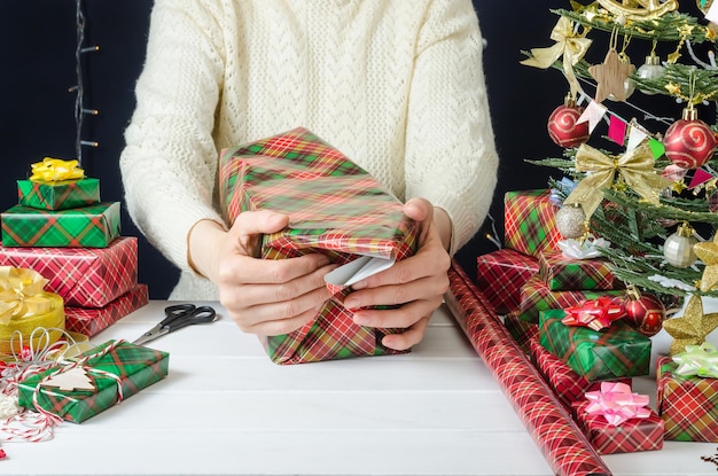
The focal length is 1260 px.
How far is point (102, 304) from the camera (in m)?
1.812
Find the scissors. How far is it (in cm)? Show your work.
Position in the image: (178, 320)
Edges: (133, 342), (212, 307)
Apparent size = sqrt((212 - 133)**2 + (342 - 307)**2) = 86 px
True size ~ 12.6 cm
Distance from the camera = focal length * true size / apparent size = 1260 * 12.6 / 86 = 184.6 cm
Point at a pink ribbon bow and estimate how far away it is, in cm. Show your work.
Position in the image: (617, 403)
Edges: (586, 398), (649, 410)
Apparent size = sqrt((649 - 586)**2 + (410 - 398)**2) = 64 px
True size ~ 7.4 cm
Distance from the camera = focal length * true size / apparent size = 1260 * 7.4 / 64 = 145.7 cm
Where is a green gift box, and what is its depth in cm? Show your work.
Position in the image: (98, 374)
Edges: (18, 404), (169, 357)
Apparent size = sqrt((169 - 18)**2 + (404 - 357)**2) = 158 px
True size ~ 19.2 cm
Distance from the camera = focal length * true size / apparent size = 1260 * 19.2 / 158 = 153.1 cm
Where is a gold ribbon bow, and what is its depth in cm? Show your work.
Position in the image: (608, 172)
Edges: (569, 194), (668, 180)
Apparent size = sqrt((668 - 569)**2 + (194 - 180)**2) = 100 px
True size ~ 11.8 cm
Distance from the camera = focal length * true size / apparent size = 1260 * 11.8 / 100 = 148.7 cm
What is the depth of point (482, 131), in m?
2.287
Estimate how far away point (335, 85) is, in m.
2.374
